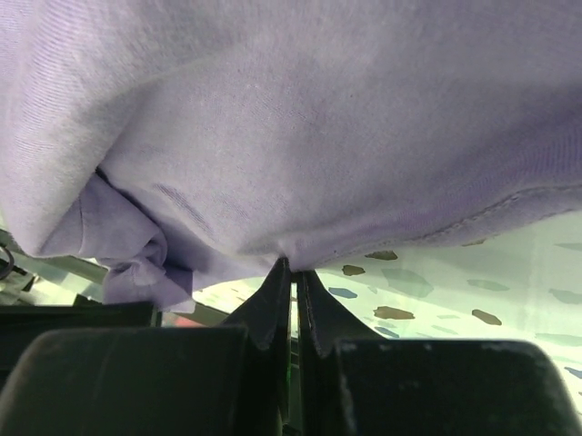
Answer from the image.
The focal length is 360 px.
how far is it point 55,322 to point 127,49
Measure in millimeters. Return JSON.
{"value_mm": 129}
Distance between point 155,197 and point 339,115 please
Measure in millimeters. Return JSON.
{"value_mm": 91}
Which is farther away in this picture, point 154,272 or point 155,197? Return JSON.
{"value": "point 154,272"}
From where this photo was taken, how far away is point 339,115? Measure in millimeters. Return JSON.
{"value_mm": 76}
Work out how far point 556,239 is from the camera's viewpoint. Measure in millimeters. Return JSON.
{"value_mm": 81}
Range to point 127,49? Measure in millimeters. Return JSON.
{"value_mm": 69}
Which sits in front relative to the camera, point 55,322 or point 314,294? Return JSON.
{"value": "point 314,294"}
